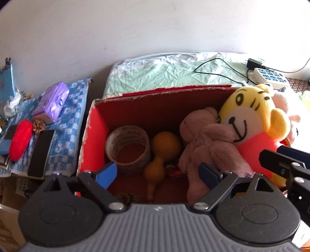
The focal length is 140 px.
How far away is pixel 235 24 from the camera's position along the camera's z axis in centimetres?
44.4

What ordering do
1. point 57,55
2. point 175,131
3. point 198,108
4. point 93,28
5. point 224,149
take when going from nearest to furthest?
point 224,149 → point 198,108 → point 175,131 → point 93,28 → point 57,55

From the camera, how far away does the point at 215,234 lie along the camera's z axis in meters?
0.041

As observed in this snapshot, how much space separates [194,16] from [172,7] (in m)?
0.095

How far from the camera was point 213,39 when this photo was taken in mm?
514

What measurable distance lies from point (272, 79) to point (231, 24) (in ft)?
0.966

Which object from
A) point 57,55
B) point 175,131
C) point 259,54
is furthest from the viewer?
point 259,54

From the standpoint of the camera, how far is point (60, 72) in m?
0.530

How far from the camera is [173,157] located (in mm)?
246

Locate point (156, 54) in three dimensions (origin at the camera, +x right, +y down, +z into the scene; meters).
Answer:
(-0.014, -0.309, 0.540)

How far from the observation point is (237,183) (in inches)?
3.13

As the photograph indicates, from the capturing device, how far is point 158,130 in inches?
10.91

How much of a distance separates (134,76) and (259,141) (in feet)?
1.420

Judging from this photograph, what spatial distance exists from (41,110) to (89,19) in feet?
1.238

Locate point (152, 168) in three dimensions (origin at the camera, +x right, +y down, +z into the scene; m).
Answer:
(-0.012, 0.065, 0.234)

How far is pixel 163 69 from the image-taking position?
0.484 metres

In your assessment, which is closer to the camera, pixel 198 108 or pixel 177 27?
pixel 198 108

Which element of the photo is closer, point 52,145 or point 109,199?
point 109,199

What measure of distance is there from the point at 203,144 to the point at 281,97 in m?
0.196

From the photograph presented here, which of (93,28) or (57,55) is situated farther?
(57,55)

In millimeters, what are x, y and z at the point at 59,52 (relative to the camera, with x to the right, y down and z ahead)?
(-440, -336, 451)

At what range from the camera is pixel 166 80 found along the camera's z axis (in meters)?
0.441

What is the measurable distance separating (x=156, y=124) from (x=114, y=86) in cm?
26.1
